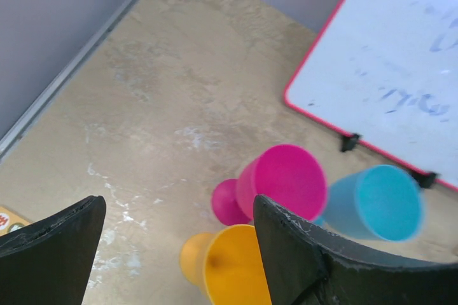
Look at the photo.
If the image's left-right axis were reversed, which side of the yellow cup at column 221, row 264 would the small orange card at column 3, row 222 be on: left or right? right
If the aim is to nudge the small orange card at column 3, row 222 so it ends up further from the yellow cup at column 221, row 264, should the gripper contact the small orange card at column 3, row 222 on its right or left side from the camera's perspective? right
